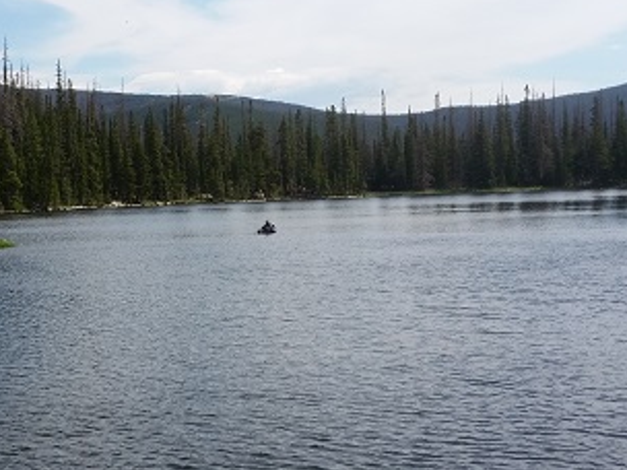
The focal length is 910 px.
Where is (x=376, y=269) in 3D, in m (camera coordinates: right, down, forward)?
(4.24, 2.40, 64.94)

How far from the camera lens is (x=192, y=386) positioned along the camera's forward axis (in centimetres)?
2918

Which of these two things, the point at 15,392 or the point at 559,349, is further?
the point at 559,349

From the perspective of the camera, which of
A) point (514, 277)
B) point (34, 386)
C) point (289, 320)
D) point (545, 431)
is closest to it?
point (545, 431)

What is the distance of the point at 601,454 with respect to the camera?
22.2 meters

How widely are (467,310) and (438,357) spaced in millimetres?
11558

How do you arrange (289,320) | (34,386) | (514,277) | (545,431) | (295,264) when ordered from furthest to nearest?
(295,264), (514,277), (289,320), (34,386), (545,431)

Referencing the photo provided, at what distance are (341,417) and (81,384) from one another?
9.26m

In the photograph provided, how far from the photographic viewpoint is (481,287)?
53.3 metres

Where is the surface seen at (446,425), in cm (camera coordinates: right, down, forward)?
(341, 501, 2456)

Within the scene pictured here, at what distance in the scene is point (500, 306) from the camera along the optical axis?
151 feet

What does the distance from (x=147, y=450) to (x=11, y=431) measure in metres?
4.23

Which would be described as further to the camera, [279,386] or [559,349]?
[559,349]

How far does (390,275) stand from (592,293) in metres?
14.3

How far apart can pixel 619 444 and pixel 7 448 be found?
14.9 m

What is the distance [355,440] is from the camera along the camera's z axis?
76.0ft

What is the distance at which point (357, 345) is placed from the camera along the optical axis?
36.2m

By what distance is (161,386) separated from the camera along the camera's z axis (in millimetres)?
29138

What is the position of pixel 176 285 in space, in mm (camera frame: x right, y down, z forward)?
(-8640, 3189, 56628)

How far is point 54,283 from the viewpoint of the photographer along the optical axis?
190 ft

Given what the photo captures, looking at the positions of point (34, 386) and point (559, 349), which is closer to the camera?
point (34, 386)

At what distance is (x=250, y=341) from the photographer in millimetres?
37410

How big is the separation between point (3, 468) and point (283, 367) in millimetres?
13156
